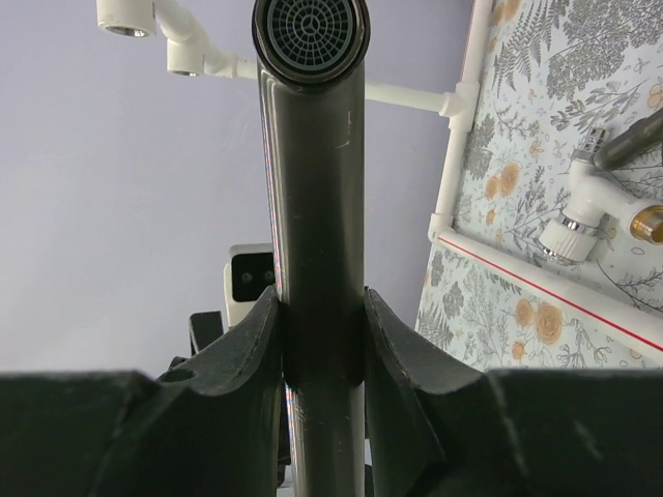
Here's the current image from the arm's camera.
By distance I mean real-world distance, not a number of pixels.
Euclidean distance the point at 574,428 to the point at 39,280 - 891 millimeters
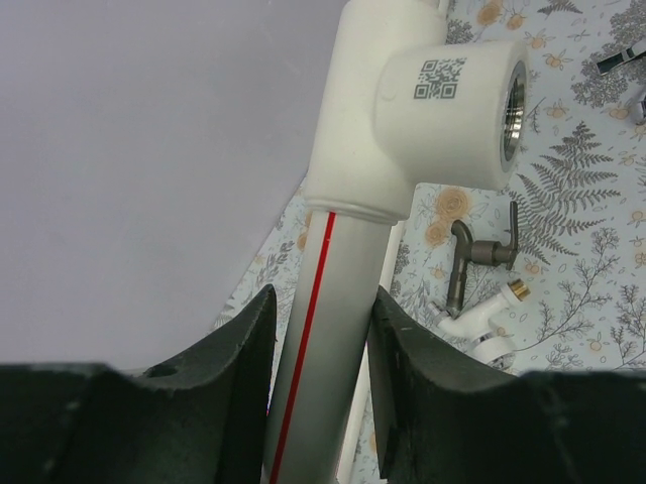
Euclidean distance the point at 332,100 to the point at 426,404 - 87 millimeters
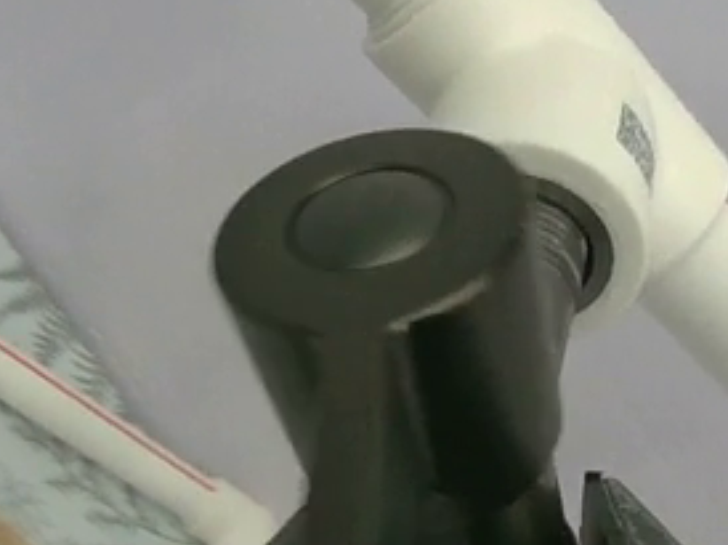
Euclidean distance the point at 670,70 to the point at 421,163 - 348 millimeters
